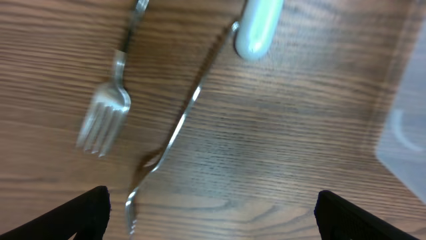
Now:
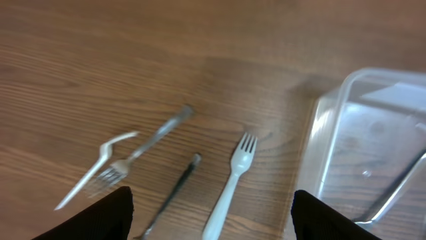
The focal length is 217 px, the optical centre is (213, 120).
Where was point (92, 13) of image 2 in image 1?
out of view
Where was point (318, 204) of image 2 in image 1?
on the gripper
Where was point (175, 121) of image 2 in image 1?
out of view
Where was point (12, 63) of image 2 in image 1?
out of view
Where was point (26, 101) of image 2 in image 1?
out of view
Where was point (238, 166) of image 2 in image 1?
out of view
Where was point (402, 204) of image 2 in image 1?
out of view
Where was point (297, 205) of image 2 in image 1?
on the gripper
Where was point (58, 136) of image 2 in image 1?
out of view
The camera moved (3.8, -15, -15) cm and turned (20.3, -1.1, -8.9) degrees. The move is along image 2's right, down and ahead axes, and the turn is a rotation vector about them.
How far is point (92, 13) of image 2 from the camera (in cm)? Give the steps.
Match in image 1: out of view, so can't triangulate
Depth by eye ≈ 32.1 cm
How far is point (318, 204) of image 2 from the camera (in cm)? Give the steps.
Match in image 1: it moves with the camera, so can't triangulate
Depth by eye ≈ 7.7 cm
